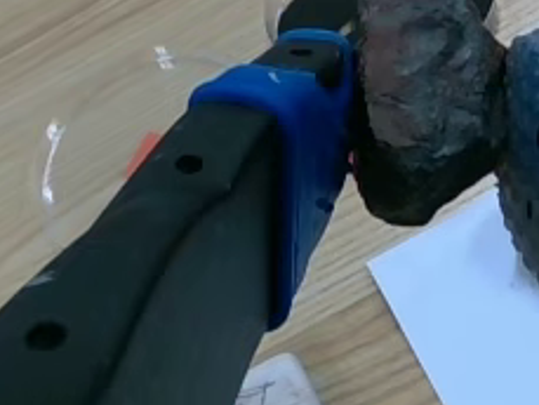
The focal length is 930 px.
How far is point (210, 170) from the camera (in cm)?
9.8
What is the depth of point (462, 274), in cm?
28.0
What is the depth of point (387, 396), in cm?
26.5
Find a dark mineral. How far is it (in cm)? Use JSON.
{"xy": [417, 102], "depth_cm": 12.1}
